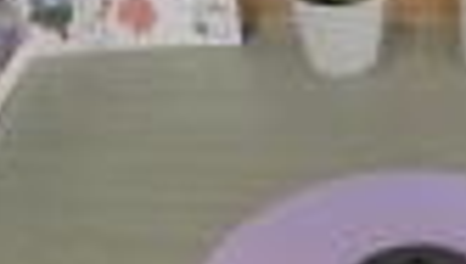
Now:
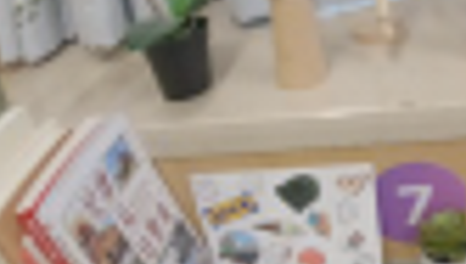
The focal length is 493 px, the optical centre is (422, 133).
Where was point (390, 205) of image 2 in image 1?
out of view
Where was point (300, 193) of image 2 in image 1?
out of view
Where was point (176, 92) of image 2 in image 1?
out of view
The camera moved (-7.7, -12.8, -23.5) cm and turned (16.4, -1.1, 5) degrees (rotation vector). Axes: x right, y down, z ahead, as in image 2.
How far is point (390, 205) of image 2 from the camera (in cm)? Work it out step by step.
Match in image 1: out of view, so can't triangulate
Estimated depth ≈ 54.9 cm
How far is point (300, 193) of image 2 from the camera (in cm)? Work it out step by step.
Match in image 1: out of view, so can't triangulate
Estimated depth ≈ 52.7 cm
